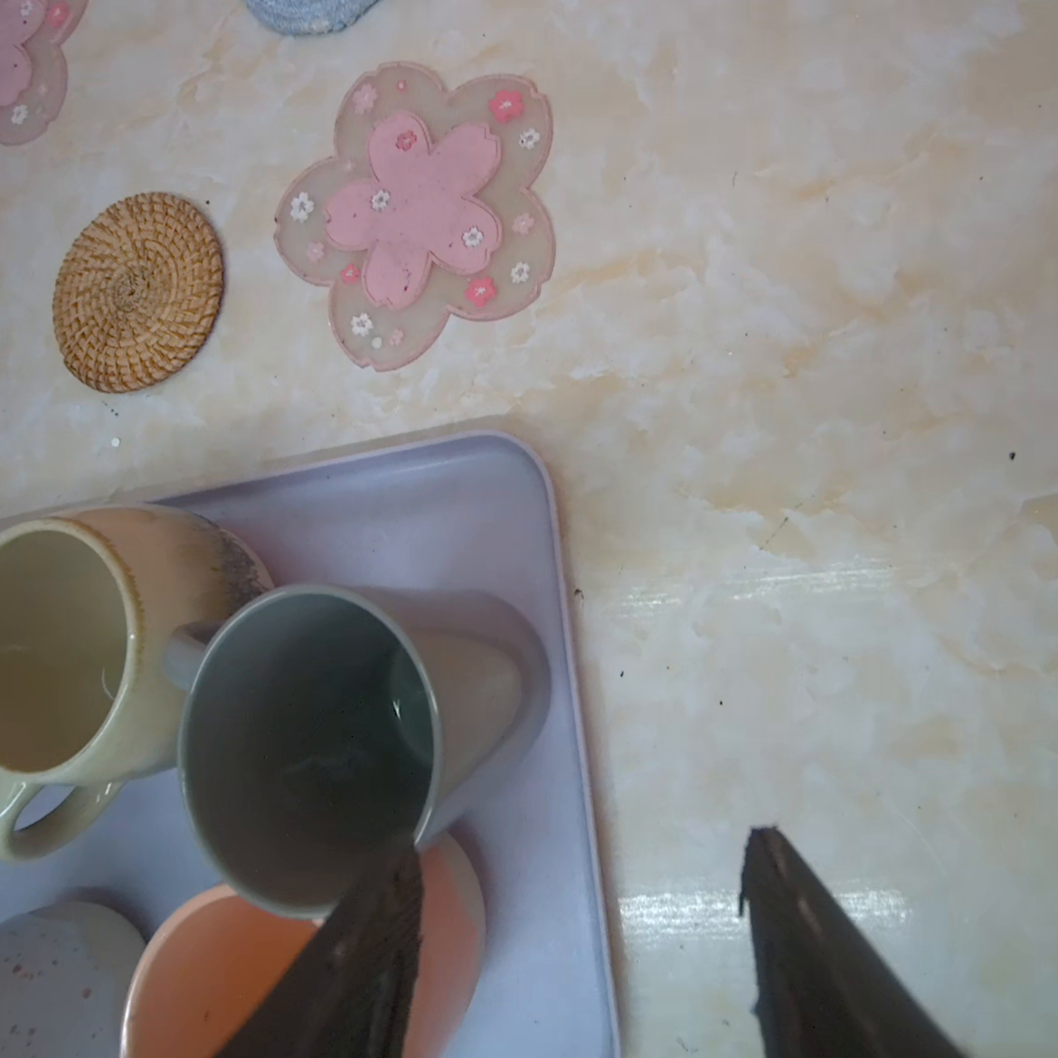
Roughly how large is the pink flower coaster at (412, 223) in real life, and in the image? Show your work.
Physical size ≈ 15.0 cm
Edge pixels: (411, 64), (416, 357)
Size in the image = sqrt((416 - 411)^2 + (357 - 64)^2) = 293 px
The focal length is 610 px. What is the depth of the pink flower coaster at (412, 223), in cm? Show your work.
Depth = focal length * physical size / size in the image = 610 * 15.0 / 293 = 31.2 cm
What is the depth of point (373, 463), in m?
0.287
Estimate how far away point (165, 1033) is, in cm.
19.2
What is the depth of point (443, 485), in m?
0.284
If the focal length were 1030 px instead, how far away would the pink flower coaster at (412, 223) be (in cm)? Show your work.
Depth = focal length * physical size / size in the image = 1030 * 15.0 / 293 = 52.7 cm
